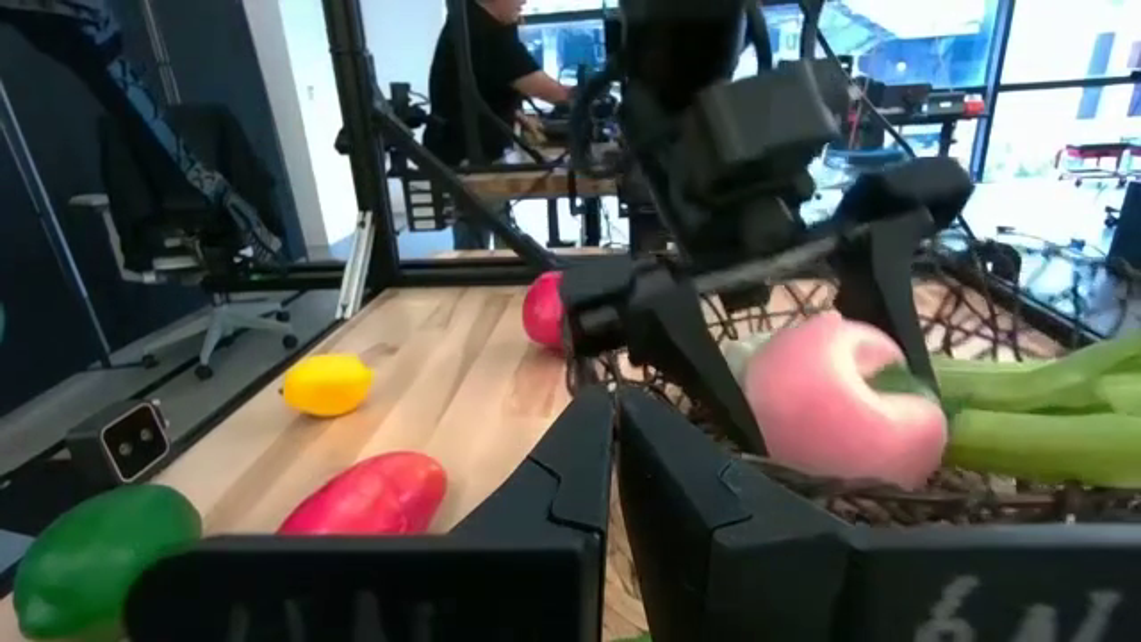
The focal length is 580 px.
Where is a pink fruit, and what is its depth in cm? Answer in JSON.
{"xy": [845, 430], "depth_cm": 20.5}
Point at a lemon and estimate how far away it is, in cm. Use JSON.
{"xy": [327, 384], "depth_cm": 46.5}
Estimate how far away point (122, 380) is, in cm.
260.2
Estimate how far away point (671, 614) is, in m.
0.073
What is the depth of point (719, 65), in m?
0.253
